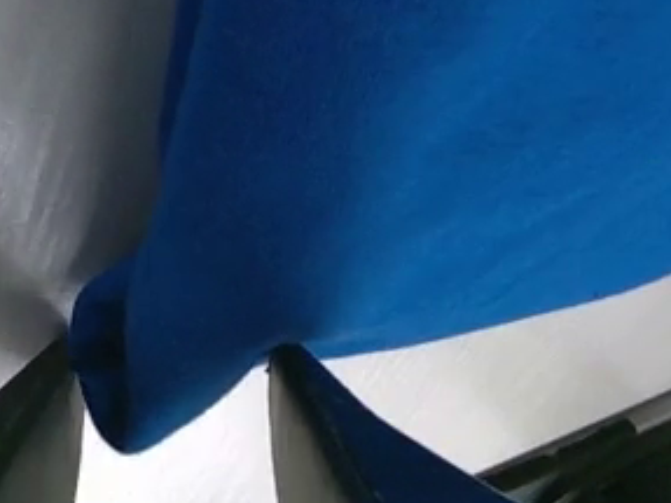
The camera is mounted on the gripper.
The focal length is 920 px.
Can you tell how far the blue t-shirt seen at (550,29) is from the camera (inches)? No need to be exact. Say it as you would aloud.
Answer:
Five inches.
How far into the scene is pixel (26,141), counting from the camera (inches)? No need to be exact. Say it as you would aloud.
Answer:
Four inches.
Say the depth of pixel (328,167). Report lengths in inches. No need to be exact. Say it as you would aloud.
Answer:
Five inches.
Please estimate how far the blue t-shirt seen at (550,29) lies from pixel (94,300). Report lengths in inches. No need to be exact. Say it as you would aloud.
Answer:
Three inches.
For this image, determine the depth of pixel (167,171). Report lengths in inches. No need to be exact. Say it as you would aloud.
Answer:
Five inches.
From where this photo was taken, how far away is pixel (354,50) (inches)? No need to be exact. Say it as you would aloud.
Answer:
Four inches.
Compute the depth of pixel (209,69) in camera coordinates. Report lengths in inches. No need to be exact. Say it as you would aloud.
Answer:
Four inches.
